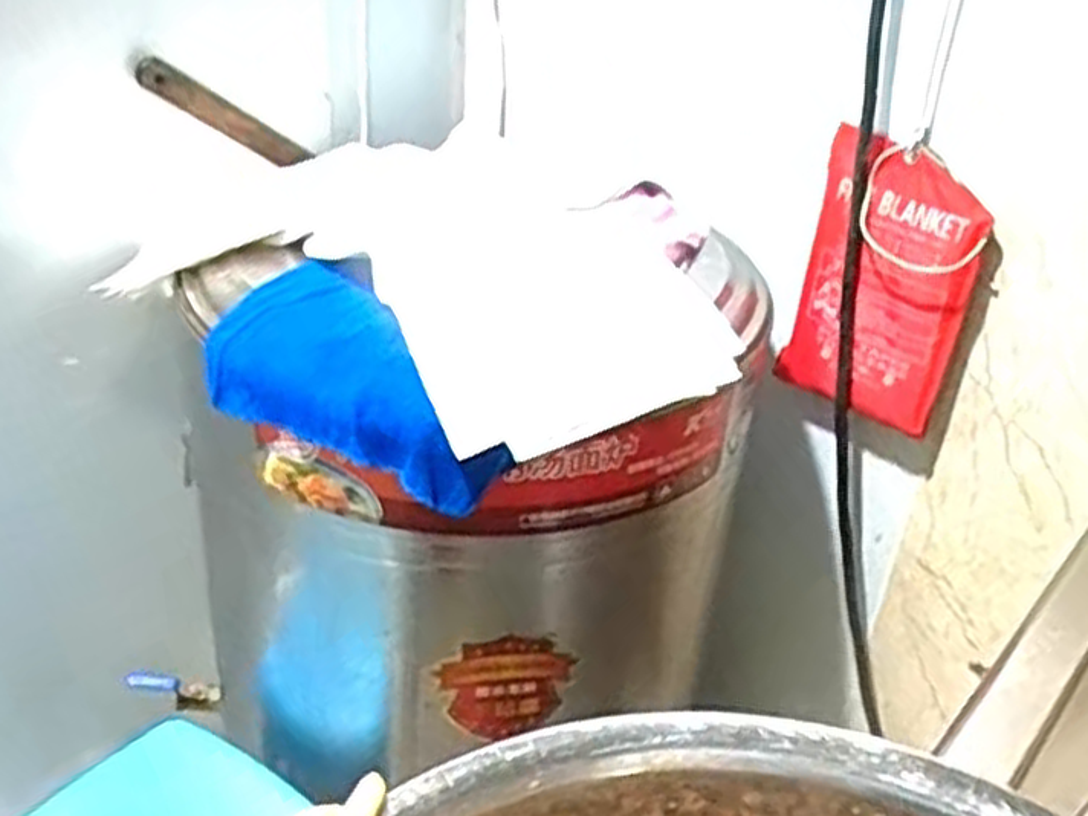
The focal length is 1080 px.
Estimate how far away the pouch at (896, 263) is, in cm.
117.4
